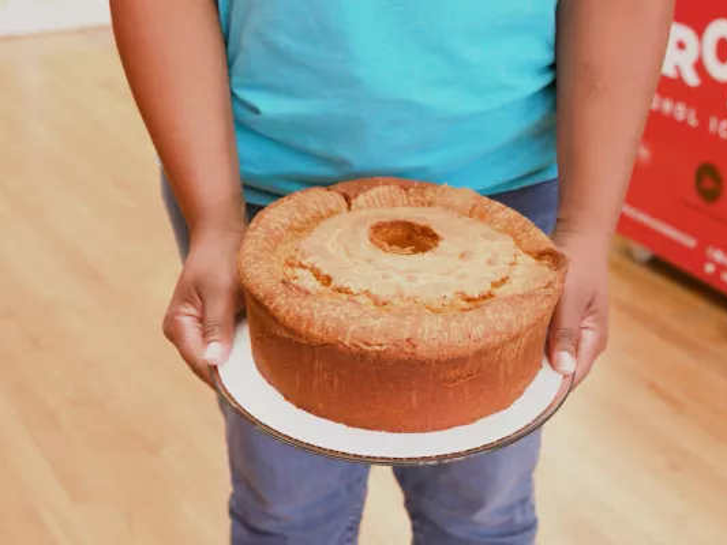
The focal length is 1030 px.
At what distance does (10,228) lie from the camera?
2530 mm

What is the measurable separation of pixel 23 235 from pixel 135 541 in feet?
3.79

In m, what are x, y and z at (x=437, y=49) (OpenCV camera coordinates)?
(0.06, -0.17, 0.80)

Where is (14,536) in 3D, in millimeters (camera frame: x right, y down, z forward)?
(-525, 398, 1571)

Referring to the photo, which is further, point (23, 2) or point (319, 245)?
point (23, 2)

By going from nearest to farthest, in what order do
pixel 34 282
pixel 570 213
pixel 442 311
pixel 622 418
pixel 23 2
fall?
pixel 442 311
pixel 570 213
pixel 622 418
pixel 34 282
pixel 23 2

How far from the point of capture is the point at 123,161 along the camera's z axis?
9.69 ft

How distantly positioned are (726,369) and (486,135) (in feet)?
4.18

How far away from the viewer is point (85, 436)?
178cm

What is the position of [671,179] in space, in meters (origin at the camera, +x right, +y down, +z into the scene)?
(0.63, -0.19, 2.07)

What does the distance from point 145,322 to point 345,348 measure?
148 cm

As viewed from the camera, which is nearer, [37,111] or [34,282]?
[34,282]

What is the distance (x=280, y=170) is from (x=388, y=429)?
254 millimetres

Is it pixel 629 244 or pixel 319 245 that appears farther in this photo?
pixel 629 244

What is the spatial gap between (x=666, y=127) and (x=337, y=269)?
57.6 inches

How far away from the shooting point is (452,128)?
84 cm

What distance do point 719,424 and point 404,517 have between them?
605 mm

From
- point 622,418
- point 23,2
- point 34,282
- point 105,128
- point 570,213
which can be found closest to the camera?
point 570,213

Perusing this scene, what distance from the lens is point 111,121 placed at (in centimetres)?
323

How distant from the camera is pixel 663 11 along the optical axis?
864 mm

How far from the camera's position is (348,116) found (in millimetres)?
813

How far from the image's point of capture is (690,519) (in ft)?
5.18

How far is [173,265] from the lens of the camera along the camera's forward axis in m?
2.37
